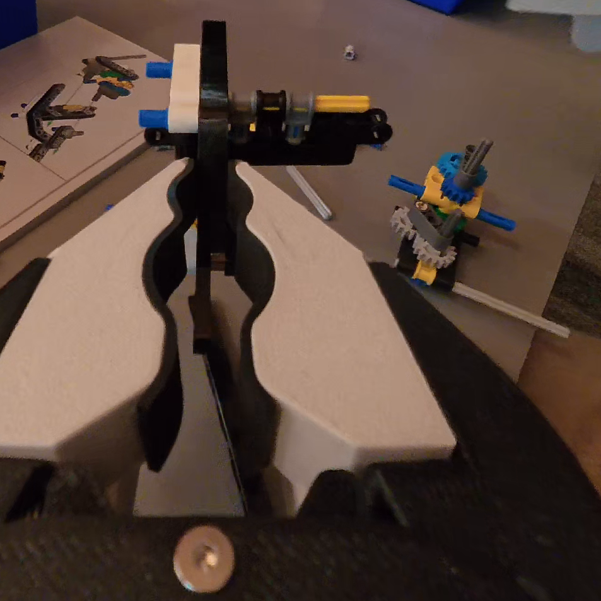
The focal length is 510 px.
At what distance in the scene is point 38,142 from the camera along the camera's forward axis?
235mm

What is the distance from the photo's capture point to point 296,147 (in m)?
0.147

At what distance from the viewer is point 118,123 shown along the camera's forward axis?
255 mm

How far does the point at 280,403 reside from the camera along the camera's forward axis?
73mm

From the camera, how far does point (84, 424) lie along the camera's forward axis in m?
0.066

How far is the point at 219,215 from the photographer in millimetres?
137

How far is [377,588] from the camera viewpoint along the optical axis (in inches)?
2.20

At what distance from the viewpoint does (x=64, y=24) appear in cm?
29.8

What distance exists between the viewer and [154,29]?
0.321 metres
